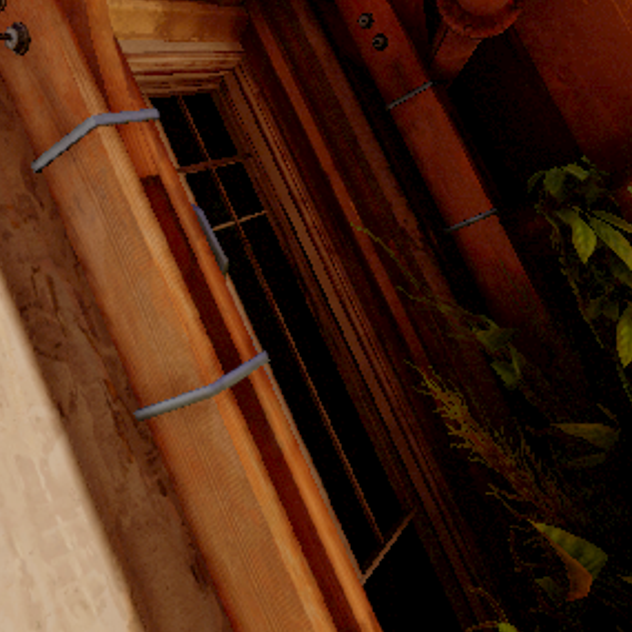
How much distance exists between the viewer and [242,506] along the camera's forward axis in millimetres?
1458

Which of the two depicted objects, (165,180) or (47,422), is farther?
(165,180)

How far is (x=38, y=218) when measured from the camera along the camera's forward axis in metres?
1.58

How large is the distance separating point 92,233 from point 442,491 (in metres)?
2.11

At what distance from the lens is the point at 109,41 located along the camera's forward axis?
4.61ft

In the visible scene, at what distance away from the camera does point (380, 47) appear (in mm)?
2898

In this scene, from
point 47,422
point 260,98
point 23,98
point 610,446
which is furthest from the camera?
point 260,98

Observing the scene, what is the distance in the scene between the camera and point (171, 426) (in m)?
1.50

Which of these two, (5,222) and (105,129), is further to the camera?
(5,222)

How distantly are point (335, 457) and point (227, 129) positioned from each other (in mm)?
1415

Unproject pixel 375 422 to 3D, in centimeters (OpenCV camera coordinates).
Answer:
(23, 41, 313)

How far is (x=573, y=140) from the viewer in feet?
9.15

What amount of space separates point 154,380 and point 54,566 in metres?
0.37

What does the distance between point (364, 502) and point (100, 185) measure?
1917 mm

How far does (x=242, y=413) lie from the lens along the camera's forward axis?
1548 mm

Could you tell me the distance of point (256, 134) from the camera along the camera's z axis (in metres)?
3.01

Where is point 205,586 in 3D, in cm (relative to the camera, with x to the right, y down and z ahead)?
(-26, 57, 169)

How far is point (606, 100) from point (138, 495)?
7.36 feet

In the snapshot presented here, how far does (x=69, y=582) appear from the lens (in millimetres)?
1309

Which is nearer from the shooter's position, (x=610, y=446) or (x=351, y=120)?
(x=610, y=446)

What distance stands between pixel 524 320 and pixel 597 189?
27.5 inches

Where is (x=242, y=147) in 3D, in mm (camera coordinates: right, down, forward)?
(-324, -741, 2997)

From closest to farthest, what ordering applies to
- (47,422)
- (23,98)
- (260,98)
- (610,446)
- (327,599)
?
(47,422) < (23,98) < (327,599) < (610,446) < (260,98)
